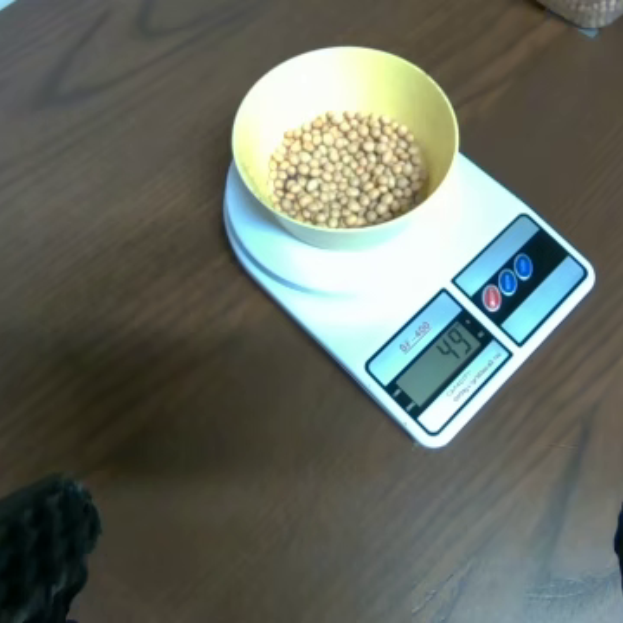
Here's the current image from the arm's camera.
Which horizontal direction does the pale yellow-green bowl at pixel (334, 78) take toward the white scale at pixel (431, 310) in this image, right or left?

Right.

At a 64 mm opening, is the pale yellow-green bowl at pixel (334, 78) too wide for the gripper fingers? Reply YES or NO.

YES.

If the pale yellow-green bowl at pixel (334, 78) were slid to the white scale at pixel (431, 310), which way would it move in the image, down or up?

Down.

